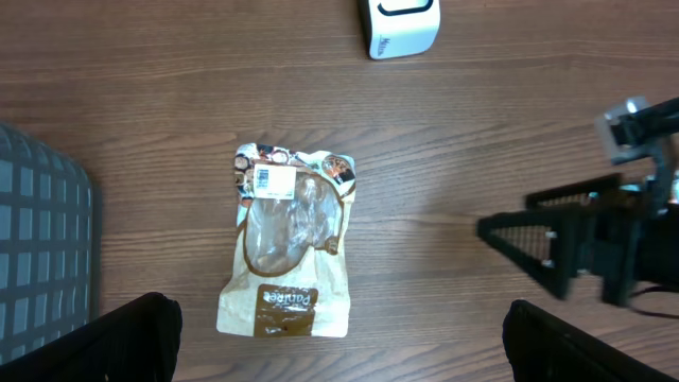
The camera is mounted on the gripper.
### To move the grey gridded bin near <48, 192> toward the frame edge it is already nearest, should the wrist yaw right or left?
1: left
2: right
2: right

### Should a person facing the camera turn left to look at the grey gridded bin near <48, 192>?
1: no
2: yes
1: no

